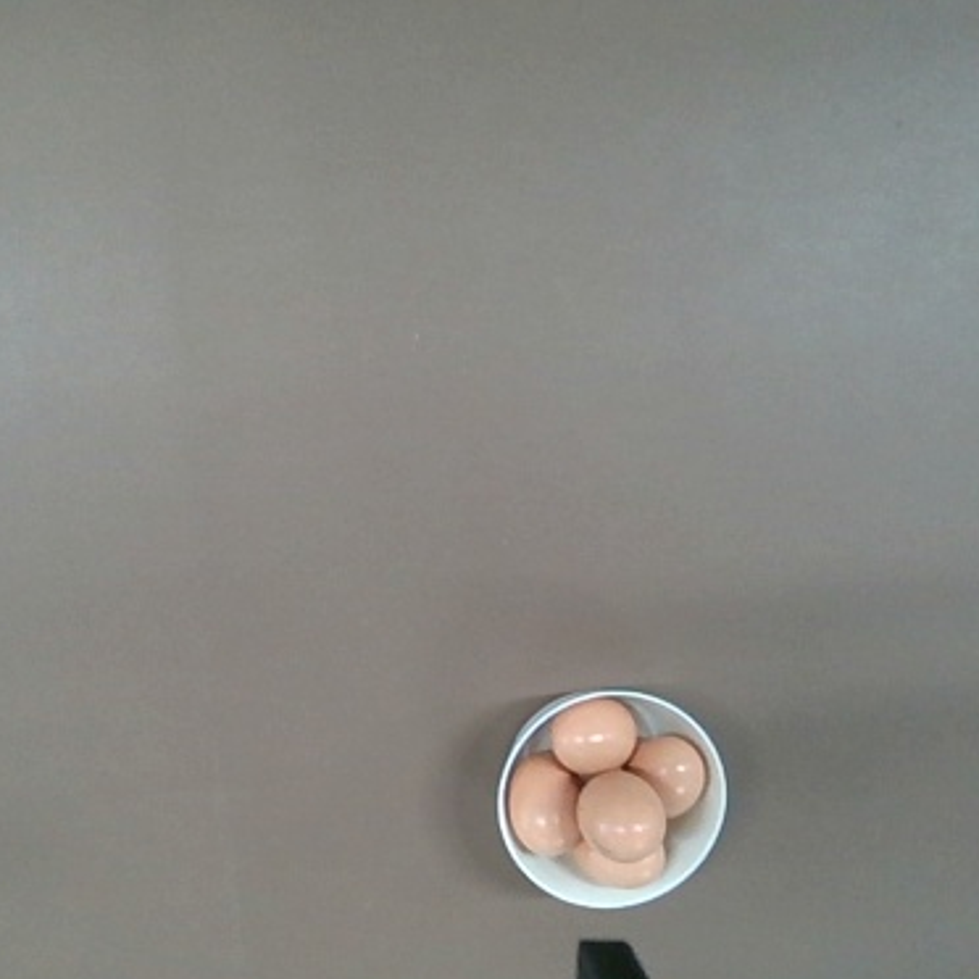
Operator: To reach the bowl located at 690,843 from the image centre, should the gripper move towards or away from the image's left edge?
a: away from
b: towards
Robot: a: away from
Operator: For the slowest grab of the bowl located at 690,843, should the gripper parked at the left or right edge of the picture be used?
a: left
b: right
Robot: a: left
